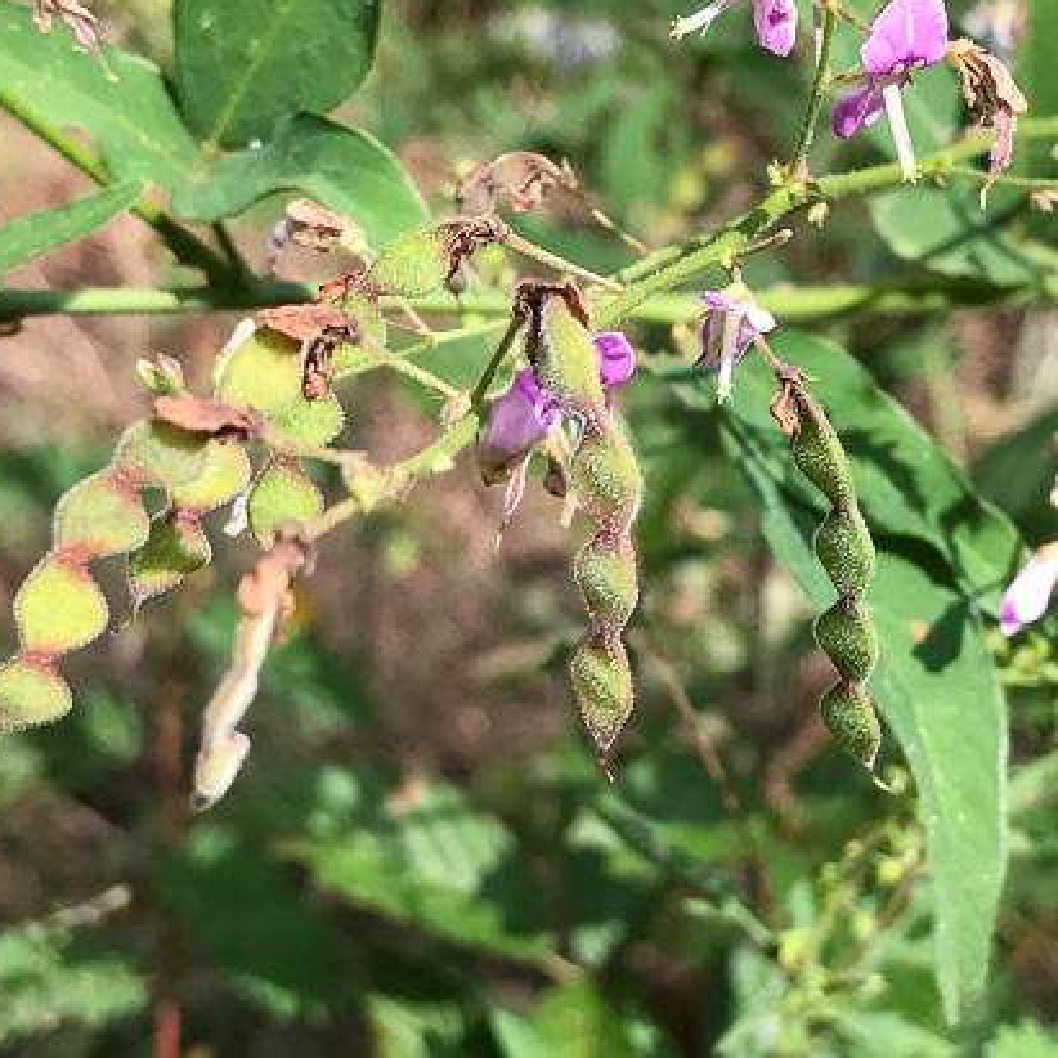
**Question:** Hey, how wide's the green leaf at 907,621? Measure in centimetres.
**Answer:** Approx. 1.4 centimetres

